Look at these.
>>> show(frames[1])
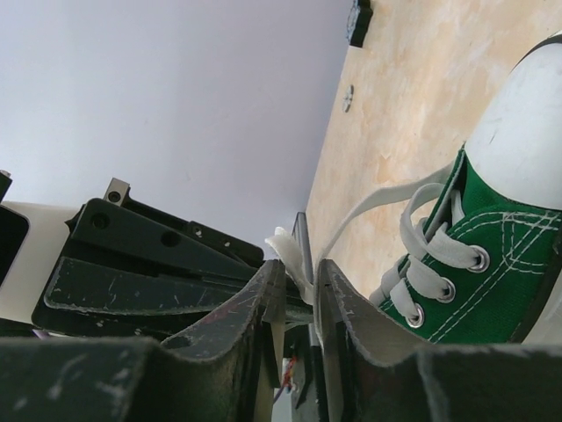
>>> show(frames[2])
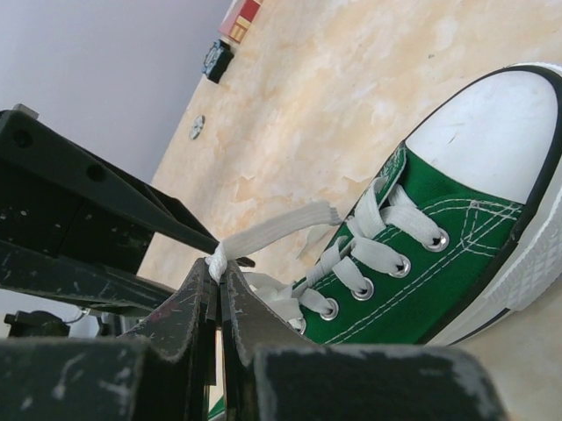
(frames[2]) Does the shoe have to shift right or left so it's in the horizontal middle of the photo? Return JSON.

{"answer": "left"}

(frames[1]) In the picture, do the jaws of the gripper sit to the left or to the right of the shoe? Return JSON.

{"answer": "left"}

